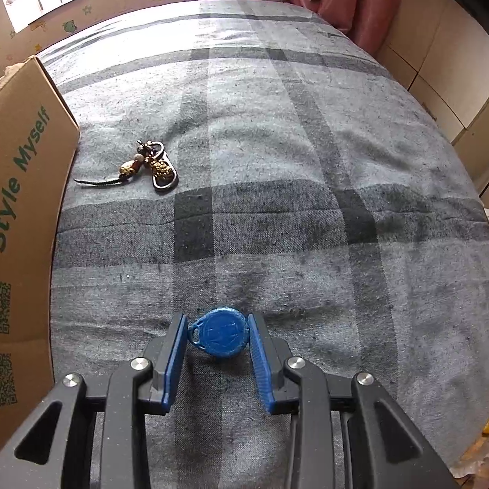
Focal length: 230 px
Using top-left origin pixel coordinates, which of the brass keychain or the blue key fob has the minimum vertical coordinate?
=> the brass keychain
If this were one lens of a stereo pair, which would show the smaller disparity between left and right images: the brass keychain or the blue key fob?
=> the brass keychain
If this photo were flipped upside down, would the blue key fob appear below the brass keychain?
=> no
To drag the brass keychain away from the centre of the photo, which way should it be pulled, left or right?
=> left
